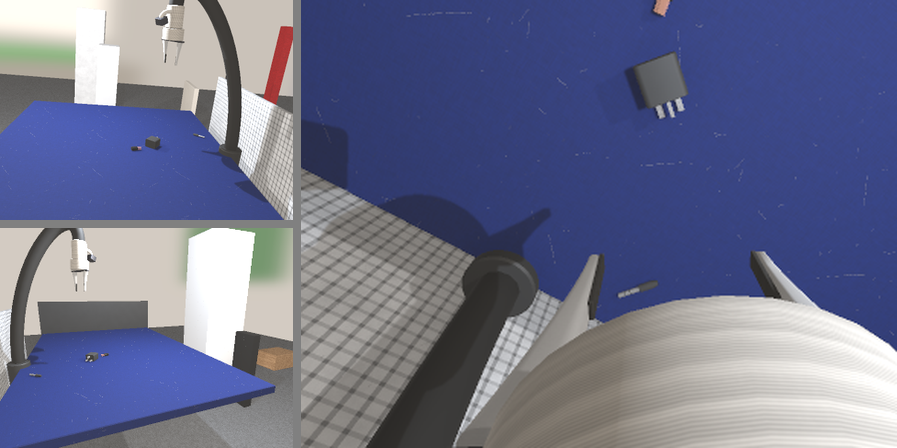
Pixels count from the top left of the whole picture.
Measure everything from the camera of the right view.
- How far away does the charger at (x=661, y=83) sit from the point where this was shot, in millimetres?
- The depth is 407 mm.
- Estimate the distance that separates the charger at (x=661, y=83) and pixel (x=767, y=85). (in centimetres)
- About 12.1 cm.
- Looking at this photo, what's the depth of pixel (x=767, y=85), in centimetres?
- About 42.6 cm from the camera.
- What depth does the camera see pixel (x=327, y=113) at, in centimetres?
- Pixel (x=327, y=113) sits about 49.5 cm away.
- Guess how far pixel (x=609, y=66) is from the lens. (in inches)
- Looks like 17.3 in.
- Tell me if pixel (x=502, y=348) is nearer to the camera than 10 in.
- no
